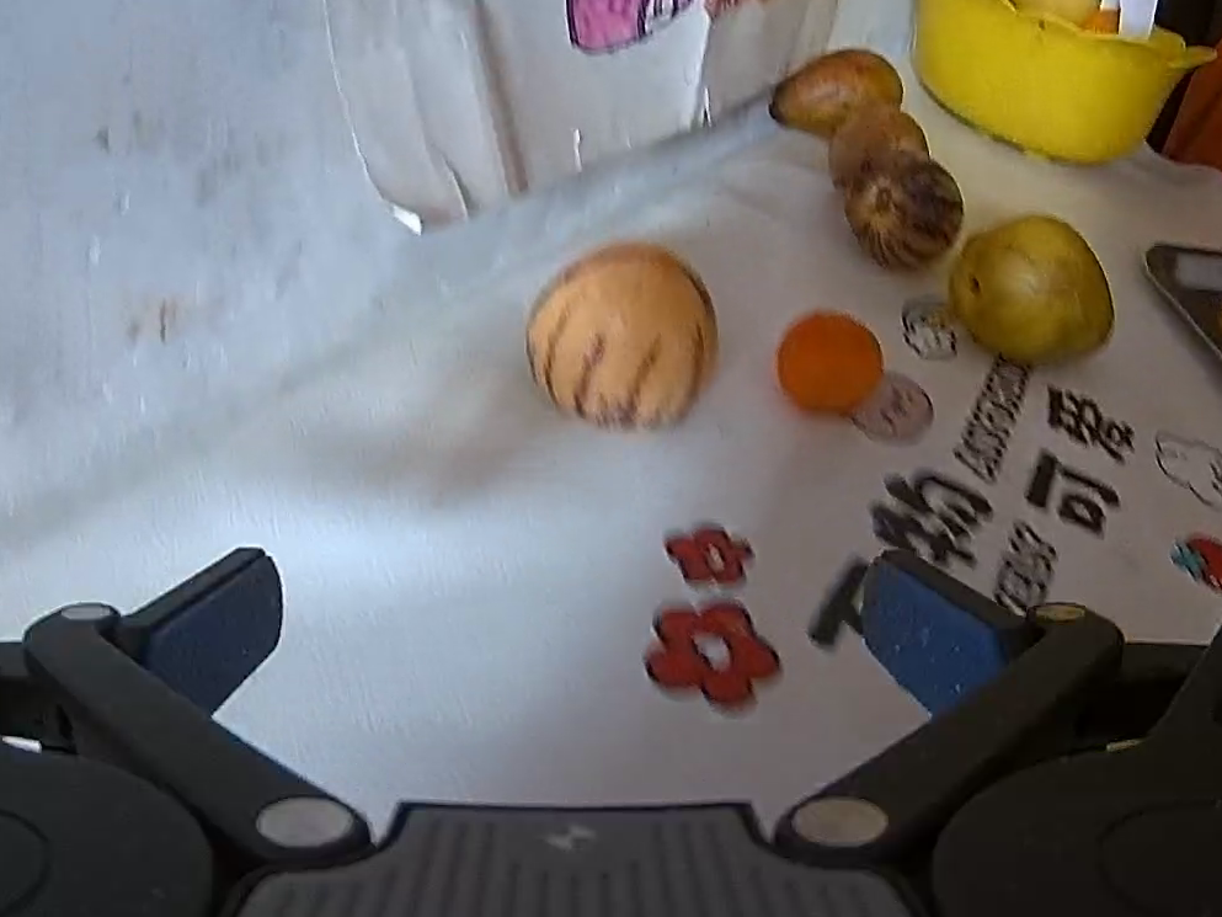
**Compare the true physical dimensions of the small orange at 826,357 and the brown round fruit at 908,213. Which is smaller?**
the small orange

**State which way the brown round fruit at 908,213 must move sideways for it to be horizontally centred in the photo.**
left

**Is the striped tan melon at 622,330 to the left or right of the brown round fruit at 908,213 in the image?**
left

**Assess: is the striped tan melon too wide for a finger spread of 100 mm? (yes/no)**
no

